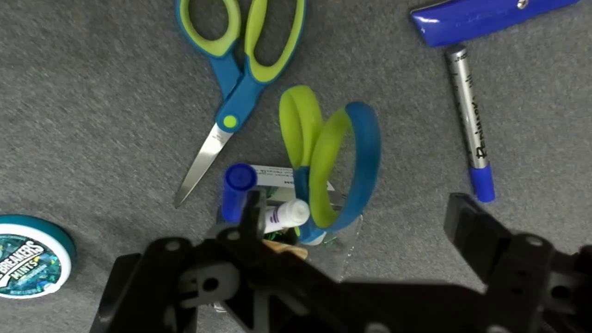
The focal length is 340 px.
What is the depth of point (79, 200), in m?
0.28
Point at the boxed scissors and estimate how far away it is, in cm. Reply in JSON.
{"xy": [367, 161], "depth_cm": 13.3}
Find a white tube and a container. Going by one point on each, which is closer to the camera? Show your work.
White tube: pixel (286, 216), depth ≈ 19.6 cm
Container: pixel (341, 255), depth ≈ 35.9 cm
Compare the depths: 19.6 < 35.9
Answer: white tube
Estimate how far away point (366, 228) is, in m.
0.36
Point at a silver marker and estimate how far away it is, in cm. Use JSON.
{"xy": [467, 101], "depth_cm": 28.9}
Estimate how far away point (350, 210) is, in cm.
15.3
